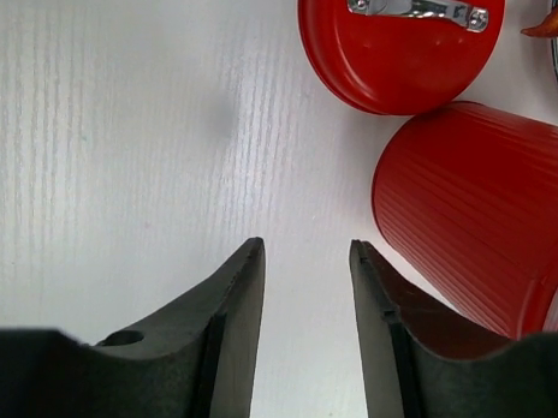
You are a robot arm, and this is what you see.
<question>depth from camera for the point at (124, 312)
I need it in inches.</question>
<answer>The camera is 10.5 inches from the point at (124, 312).</answer>
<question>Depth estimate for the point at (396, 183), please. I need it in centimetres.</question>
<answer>25.1 centimetres or so.</answer>
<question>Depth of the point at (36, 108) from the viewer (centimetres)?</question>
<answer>About 22.0 centimetres from the camera.</answer>
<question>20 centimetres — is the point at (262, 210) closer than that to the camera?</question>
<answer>No.</answer>
